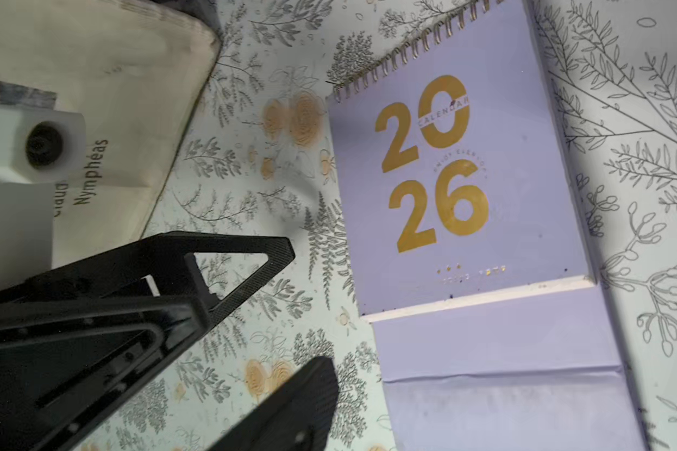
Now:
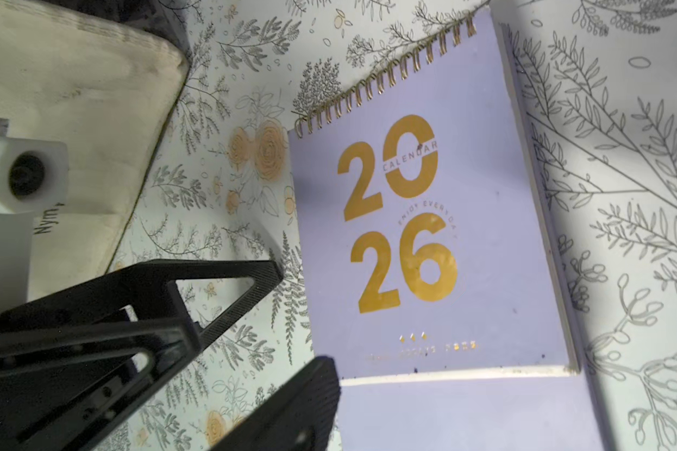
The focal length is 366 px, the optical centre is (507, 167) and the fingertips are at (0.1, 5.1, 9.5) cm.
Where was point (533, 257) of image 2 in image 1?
[557, 190]
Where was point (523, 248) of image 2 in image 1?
[548, 182]
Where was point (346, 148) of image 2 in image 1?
[383, 109]
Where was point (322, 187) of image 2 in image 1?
[360, 144]
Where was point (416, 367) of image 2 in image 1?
[451, 294]
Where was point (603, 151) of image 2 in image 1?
[615, 99]
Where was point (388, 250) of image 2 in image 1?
[424, 195]
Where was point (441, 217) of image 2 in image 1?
[473, 162]
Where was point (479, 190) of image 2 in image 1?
[508, 136]
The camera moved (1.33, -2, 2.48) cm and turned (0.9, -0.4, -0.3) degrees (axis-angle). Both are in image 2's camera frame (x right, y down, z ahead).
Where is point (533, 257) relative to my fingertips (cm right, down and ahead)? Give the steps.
In image 1: (557, 190)
Lens distortion: small, but non-square pixels can throw off triangulation
Estimated depth ≈ 13.8 cm
Right of the camera ≈ 1.0 cm
Down from the camera ≈ 3.2 cm
From the fingertips = (right, down, depth) − fingertips = (1.0, 3.2, 13.8) − (0.1, 5.1, 9.5) = (0.9, -1.9, 4.3) cm
Would the fingertips close on that exact spot? no
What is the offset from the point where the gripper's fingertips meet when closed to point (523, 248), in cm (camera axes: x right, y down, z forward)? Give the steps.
In image 1: (548, 182)
Lens distortion: small, but non-square pixels can throw off triangulation
Estimated depth ≈ 14.1 cm
Right of the camera ≈ 0.6 cm
Down from the camera ≈ 2.9 cm
From the fingertips = (right, down, depth) − fingertips = (0.6, 2.9, 14.1) − (0.1, 5.1, 9.5) = (0.5, -2.2, 4.6) cm
Would the fingertips close on that exact spot? no
